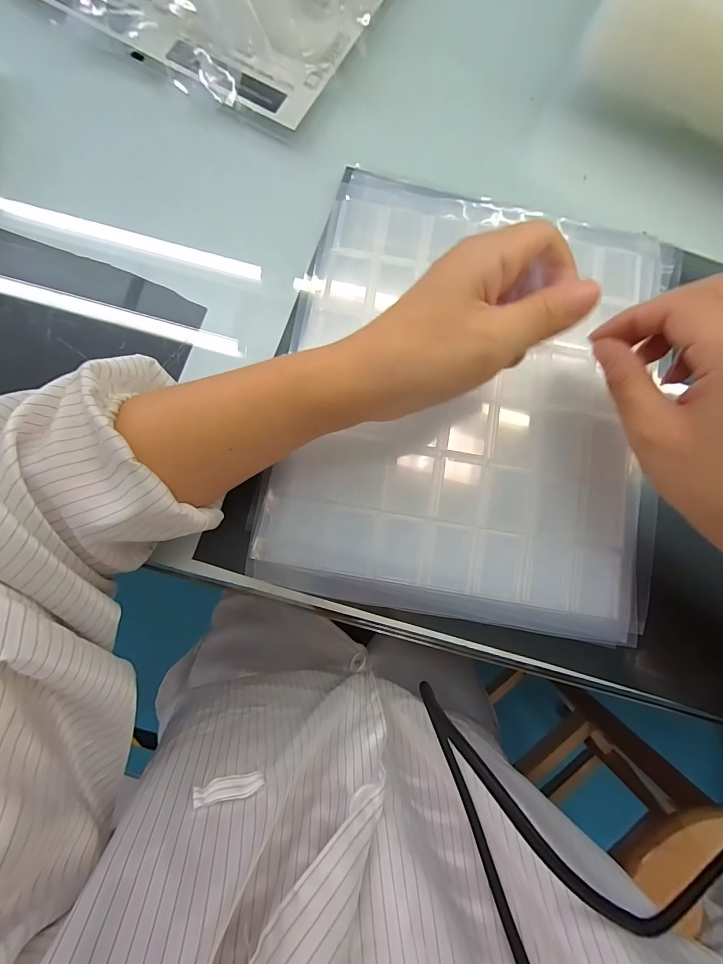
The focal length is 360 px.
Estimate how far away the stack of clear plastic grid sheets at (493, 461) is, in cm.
24.1
